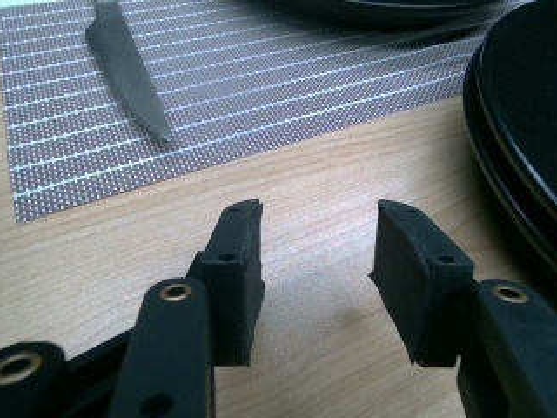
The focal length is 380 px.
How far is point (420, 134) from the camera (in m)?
0.166
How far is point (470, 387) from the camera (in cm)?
6.5
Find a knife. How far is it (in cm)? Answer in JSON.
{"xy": [108, 37], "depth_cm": 18.4}
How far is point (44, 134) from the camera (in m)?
0.149
